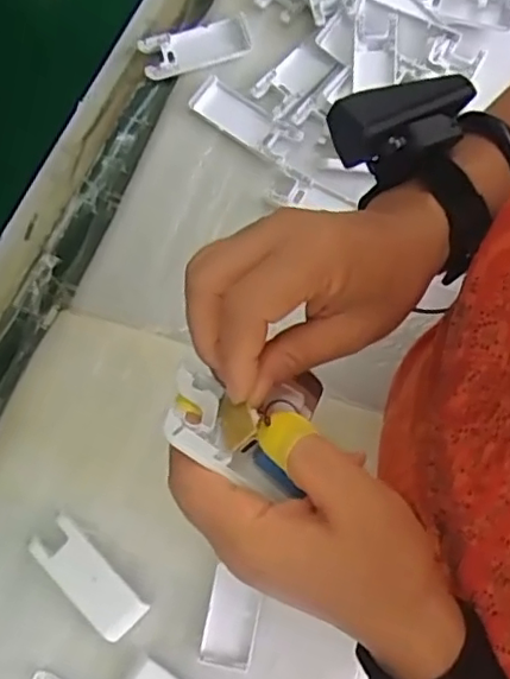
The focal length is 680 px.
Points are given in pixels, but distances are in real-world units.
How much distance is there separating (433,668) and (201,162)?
0.487 meters

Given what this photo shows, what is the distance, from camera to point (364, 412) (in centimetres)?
55.7

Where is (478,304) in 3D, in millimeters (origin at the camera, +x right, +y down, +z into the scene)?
(99, -15, 297)

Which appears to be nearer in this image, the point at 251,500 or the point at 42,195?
the point at 251,500

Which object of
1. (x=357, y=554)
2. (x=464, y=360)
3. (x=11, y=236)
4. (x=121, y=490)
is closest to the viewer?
(x=357, y=554)

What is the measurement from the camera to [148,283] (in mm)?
598

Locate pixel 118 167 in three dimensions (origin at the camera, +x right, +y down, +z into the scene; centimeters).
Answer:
(-12.6, -15.8, 63.7)

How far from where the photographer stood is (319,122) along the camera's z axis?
627 millimetres

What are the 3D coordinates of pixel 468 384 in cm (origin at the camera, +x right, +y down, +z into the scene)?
(9.4, 2.0, 29.6)

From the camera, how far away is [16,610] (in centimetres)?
54.1

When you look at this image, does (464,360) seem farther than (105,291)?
No

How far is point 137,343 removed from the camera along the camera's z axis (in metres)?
0.595

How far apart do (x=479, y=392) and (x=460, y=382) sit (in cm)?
1.1

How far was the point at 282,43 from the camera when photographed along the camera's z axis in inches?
25.11

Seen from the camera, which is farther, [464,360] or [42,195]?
[42,195]

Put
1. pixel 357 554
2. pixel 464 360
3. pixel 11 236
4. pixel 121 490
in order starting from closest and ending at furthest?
pixel 357 554 < pixel 464 360 < pixel 121 490 < pixel 11 236

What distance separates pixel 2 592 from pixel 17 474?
93 mm

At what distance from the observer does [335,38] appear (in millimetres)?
624

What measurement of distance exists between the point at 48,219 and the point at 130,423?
0.661ft

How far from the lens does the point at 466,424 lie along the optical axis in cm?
29.1

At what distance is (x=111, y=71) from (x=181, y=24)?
81 mm

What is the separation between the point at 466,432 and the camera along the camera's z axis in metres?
0.290

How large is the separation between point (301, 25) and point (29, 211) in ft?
1.000
